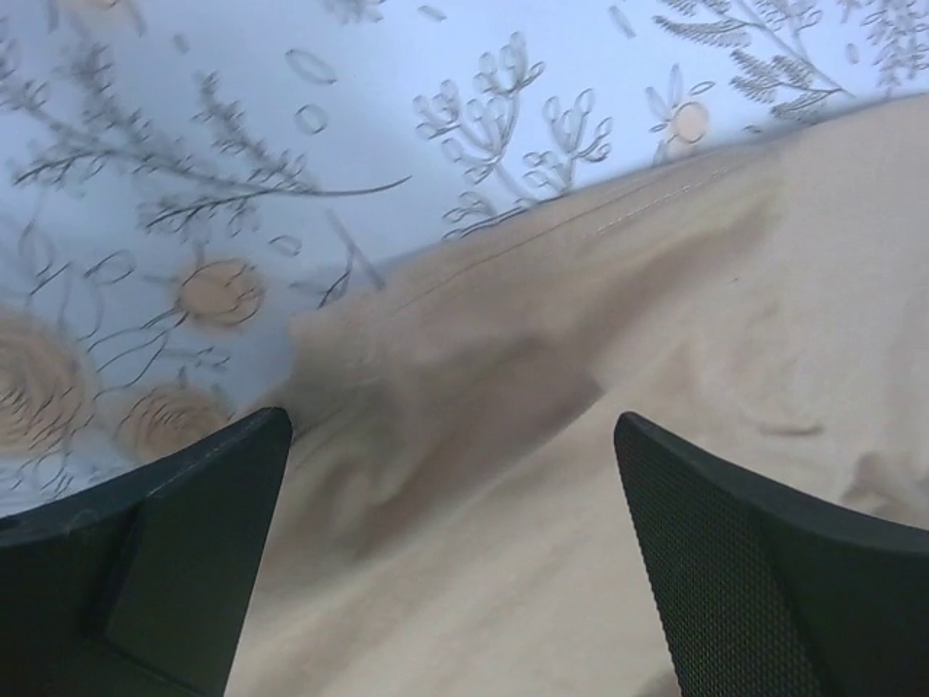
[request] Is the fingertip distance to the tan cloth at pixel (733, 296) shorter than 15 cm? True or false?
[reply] True
